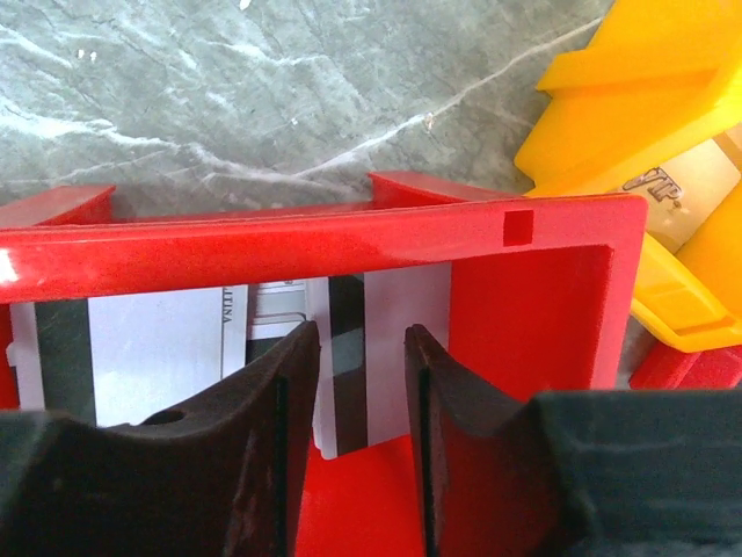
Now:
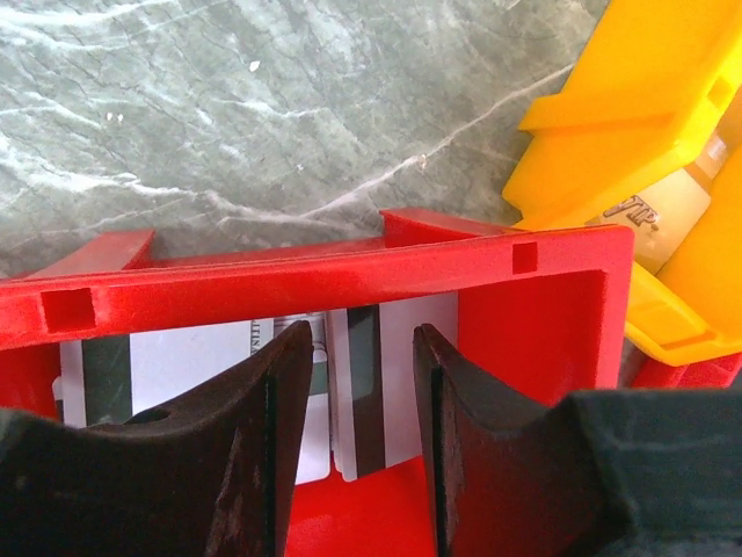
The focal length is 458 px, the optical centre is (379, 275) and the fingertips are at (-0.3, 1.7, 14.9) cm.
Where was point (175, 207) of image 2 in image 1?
[156, 159]
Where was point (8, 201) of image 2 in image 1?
out of view
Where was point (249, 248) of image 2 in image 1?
[237, 209]
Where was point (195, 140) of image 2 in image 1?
[178, 86]
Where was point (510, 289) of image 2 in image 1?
[503, 263]
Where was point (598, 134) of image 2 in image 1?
[625, 94]
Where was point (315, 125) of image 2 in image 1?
[312, 75]
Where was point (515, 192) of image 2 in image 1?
[528, 158]
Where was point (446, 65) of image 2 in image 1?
[460, 13]
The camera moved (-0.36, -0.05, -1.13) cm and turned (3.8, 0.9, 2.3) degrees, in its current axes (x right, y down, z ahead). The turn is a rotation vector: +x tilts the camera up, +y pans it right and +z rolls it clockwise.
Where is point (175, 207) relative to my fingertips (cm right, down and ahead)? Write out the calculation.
In image 1: (156, 159)
Lens distortion: small
Corrected for the turn = (156, 159) rotated by (-3.8, -0.9, -2.3) degrees = (146, 199)
Disparity in x = 146 - 175 = -29 px
Pixels from centre = 146 - 379 = -233 px
Depth = (focal length · move right - pixels from centre · move ahead) / disparity = (458 · (-0.36) - (-233) · (-1.13)) / (-29) = (-164.88 - 263.29) / (-29) = -428.17 / (-29) = 14.8 cm
Right of the camera = (x - centre x) · depth / focal length = (175 - 379) · 14.8 / 458 = -6.6 cm
Down from the camera = (y - centre y) · depth / focal length = (207 - 275) · 14.8 / 458 = -2.2 cm
Offset = (right, down, depth) - fingertips = (-6.6, -2.2, 14.8) - (-0.3, 1.7, 14.9) = (-6.3, -3.9, -0.1) cm
If I closed now, would that point be between the fingertips? no
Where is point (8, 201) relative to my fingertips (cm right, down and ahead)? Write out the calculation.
In image 1: out of view, so can't triangulate
Depth ≈ 13.0 cm
Right of the camera ≈ -10.7 cm
Down from the camera ≈ -2.1 cm
Offset = (right, down, depth) - fingertips = (-10.7, -2.1, 13.0) - (-0.3, 1.7, 14.9) = (-10.4, -3.8, -1.9) cm
If I closed now, would that point be between the fingertips? no
